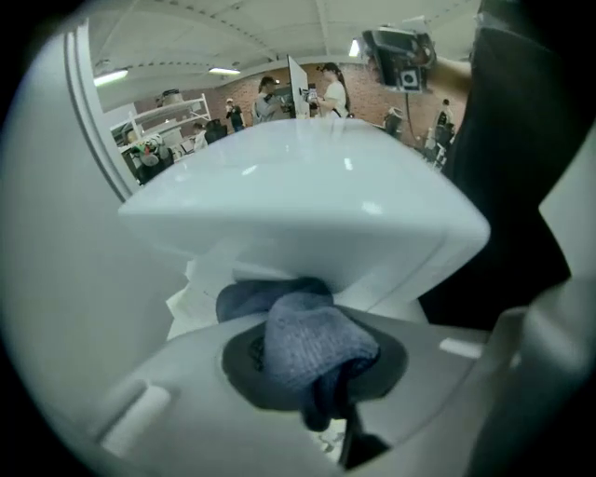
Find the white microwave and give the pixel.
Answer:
(299,185)

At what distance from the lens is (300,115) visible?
132.8 centimetres

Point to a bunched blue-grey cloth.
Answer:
[312, 345]
